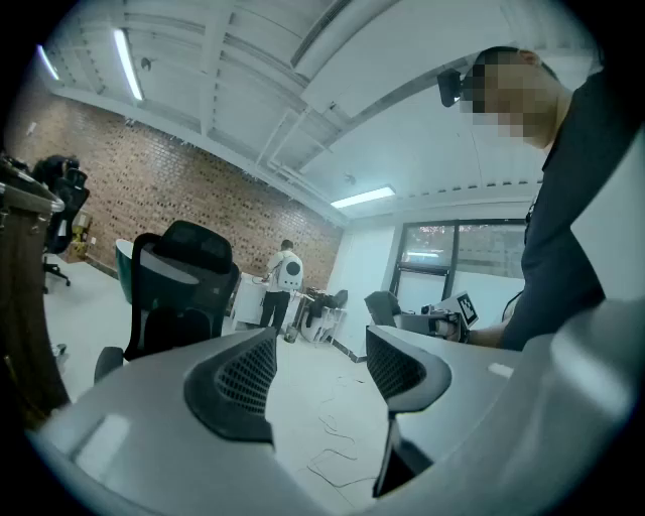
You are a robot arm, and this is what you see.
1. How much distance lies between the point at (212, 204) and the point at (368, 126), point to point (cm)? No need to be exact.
~252 cm.
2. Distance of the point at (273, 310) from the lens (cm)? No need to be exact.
~216 cm.
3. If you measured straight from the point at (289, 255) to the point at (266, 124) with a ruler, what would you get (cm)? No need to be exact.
~201 cm.
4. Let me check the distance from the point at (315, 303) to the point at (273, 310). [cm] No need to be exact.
~76 cm.
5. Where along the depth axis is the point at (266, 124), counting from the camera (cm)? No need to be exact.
~176 cm.
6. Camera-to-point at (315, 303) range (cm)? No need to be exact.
~260 cm.
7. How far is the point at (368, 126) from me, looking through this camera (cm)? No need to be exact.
~131 cm.
